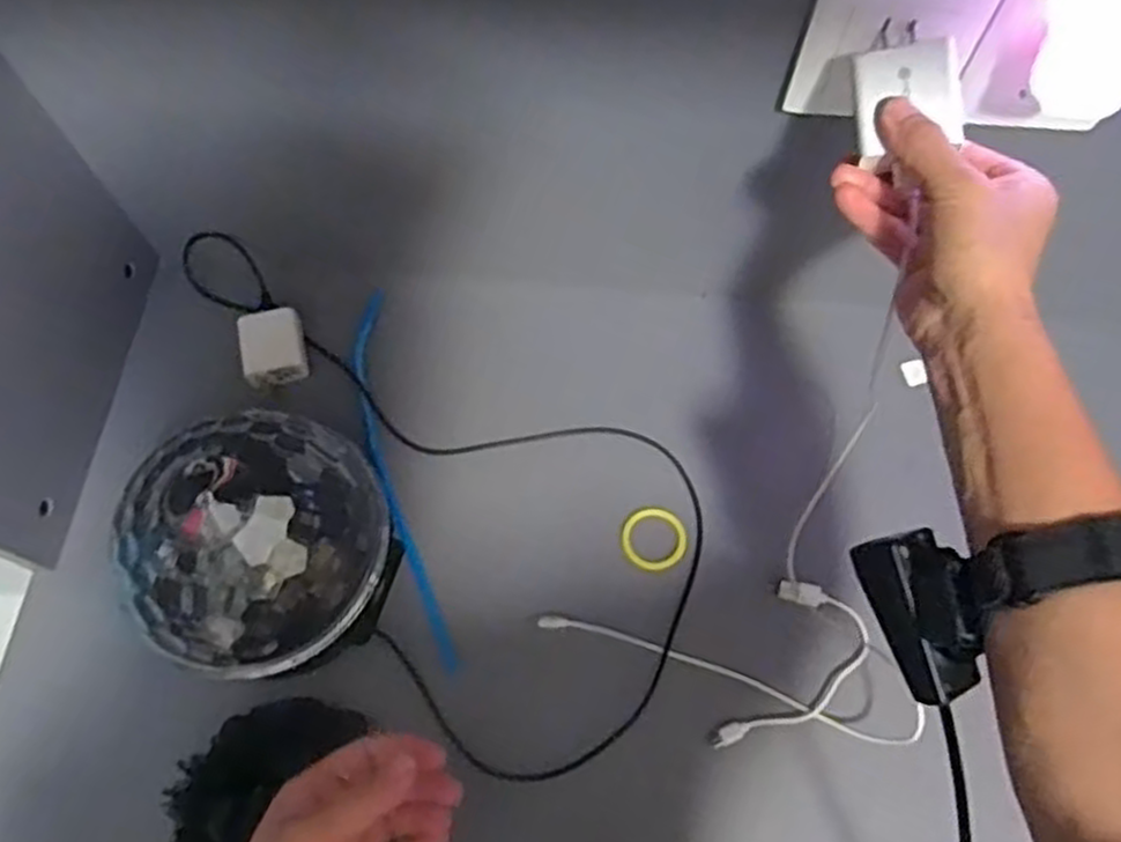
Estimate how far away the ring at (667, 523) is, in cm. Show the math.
Edges: (619, 540), (688, 540)
Real span ≈ 4.8 cm
Span in the image = 688 - 619 = 69 px
Focal length ≈ 840 px
Distance = focal length × real span / span in the image = 840 × 4.8 / 69 = 58.4 cm
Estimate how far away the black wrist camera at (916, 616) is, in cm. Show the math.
Edges: (895, 534), (969, 691)
Real span ≈ 7.1 cm
Span in the image = √((969 - 895)² + (691 - 534)²) = 174 px
Distance = focal length × real span / span in the image = 840 × 7.1 / 174 = 34.3 cm
